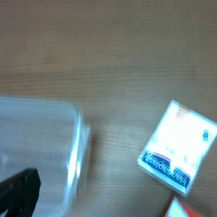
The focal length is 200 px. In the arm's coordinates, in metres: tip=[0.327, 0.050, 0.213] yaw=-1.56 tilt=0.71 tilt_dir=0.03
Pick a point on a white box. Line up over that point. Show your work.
White box: pixel (179, 147)
Spot straight below the gripper: (133, 168)
Offset right in the image ~ 0.068 m
Offset up in the image ~ 0.030 m
Image right, in the arm's axes = (cos(yaw), sin(yaw)) = (cos(-1.56), sin(-1.56)) = (0.011, -1.000)
Image up, in the arm's axes = (-sin(yaw), cos(yaw)) = (1.000, 0.011)
Move = offset right * image right + offset up * image up = 0.068 * (0.011, -1.000) + 0.030 * (1.000, 0.011) = (0.031, -0.068) m
Target = tip + move = (0.327, 0.050) + (0.031, -0.068) = (0.358, -0.018) m
Length of the move = sqrt(0.031**2 + (-0.068)**2) = 0.075 m
Lined up to begin with (within 0.02 m)? 0.075 >= 0.02, so no
